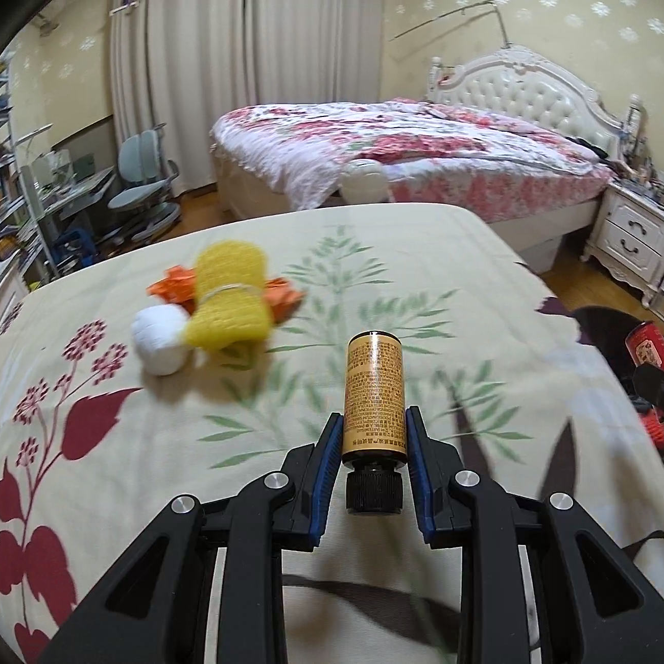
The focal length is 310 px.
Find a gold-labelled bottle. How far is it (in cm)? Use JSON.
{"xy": [373, 450], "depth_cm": 9.8}
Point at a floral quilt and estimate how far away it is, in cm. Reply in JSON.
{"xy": [501, 167], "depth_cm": 75.2}
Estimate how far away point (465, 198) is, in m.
0.733
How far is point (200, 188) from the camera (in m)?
2.234
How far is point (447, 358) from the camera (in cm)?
19.7
